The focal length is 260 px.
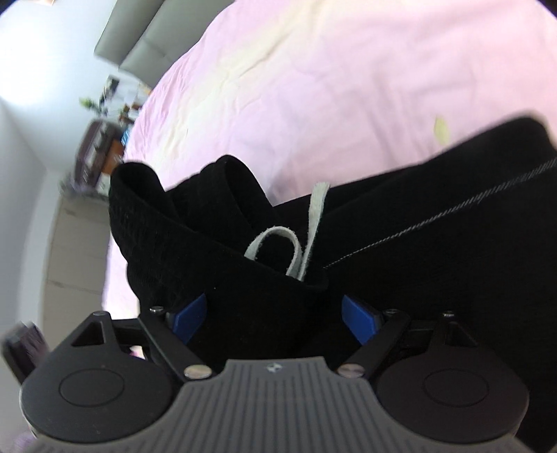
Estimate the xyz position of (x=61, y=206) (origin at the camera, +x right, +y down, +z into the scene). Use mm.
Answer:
(-2477, -328, 2263)

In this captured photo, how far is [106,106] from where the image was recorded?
1428mm

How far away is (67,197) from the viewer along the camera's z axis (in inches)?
86.09

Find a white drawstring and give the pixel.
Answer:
(315, 211)

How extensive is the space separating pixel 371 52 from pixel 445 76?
0.088 meters

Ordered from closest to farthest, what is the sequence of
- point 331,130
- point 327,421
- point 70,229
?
point 327,421 < point 331,130 < point 70,229

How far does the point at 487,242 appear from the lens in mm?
111

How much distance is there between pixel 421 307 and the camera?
0.123 meters

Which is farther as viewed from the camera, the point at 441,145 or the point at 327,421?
the point at 441,145

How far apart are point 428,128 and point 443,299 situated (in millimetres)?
125

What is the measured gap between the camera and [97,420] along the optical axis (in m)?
0.034

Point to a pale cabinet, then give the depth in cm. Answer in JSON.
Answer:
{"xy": [70, 251], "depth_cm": 229.2}

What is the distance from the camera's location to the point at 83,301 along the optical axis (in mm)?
2310

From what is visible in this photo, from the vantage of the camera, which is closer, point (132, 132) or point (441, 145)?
point (441, 145)

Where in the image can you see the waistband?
(181, 223)

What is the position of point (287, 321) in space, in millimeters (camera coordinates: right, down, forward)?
(7, 47, 137)

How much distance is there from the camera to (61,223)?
7.393 feet

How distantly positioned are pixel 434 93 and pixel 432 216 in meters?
0.108

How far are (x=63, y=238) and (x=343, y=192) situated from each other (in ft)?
10.578

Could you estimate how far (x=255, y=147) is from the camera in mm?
315
